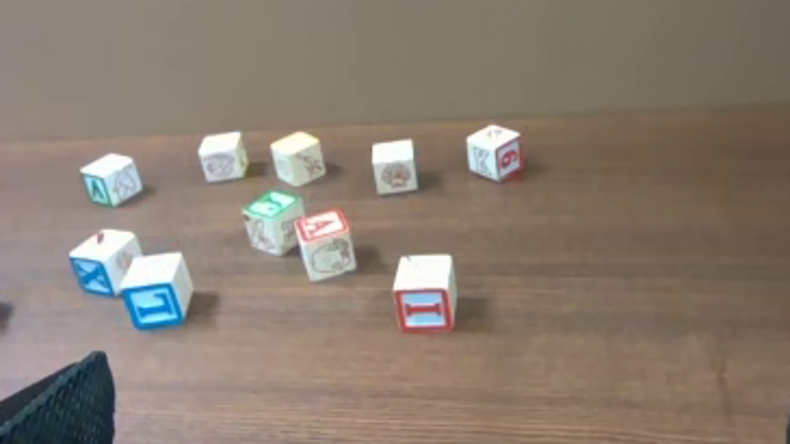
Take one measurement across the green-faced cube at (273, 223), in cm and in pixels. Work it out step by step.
Actual size ≈ 4.2 cm
Edge pixels: (273, 191), (273, 254)
Size in pixels = 254 - 191 = 63 px
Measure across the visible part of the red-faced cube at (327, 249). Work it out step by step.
Actual size ≈ 4.0 cm
Edge pixels: (319, 213), (333, 276)
Size in pixels = √((333 - 319)² + (276 - 213)²) = 65 px
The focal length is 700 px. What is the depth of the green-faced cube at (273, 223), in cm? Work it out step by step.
Depth = focal length · actual size / size in pixels = 700 · 4.2 / 63 = 46.7 cm
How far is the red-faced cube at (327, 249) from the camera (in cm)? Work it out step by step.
Depth = focal length · actual size / size in pixels = 700 · 4.0 / 65 = 43.1 cm
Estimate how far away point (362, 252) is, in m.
0.461
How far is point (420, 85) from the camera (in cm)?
63.1
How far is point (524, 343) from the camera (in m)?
0.368
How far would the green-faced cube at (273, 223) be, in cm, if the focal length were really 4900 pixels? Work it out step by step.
Depth = focal length · actual size / size in pixels = 4900 · 4.2 / 63 = 326.7 cm
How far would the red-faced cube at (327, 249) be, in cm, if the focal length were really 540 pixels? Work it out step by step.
Depth = focal length · actual size / size in pixels = 540 · 4.0 / 65 = 33.2 cm
